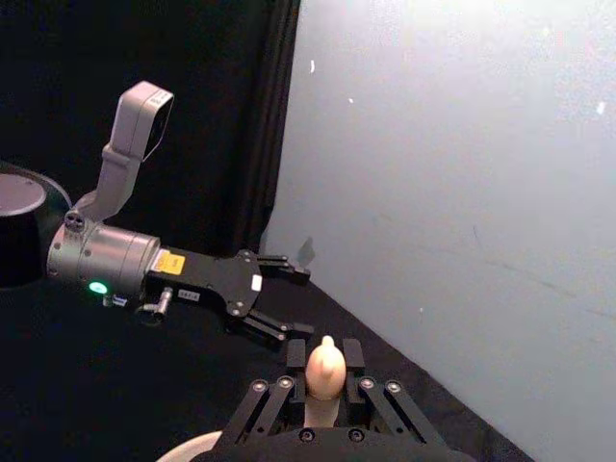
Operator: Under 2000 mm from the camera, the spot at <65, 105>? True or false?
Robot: True
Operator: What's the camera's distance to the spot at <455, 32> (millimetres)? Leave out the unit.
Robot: 514
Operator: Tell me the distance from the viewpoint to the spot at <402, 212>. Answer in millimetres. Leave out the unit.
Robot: 579
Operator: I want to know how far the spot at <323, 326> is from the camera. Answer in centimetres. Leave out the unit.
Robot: 58.8
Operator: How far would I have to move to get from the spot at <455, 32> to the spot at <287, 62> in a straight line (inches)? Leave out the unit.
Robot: 19.5
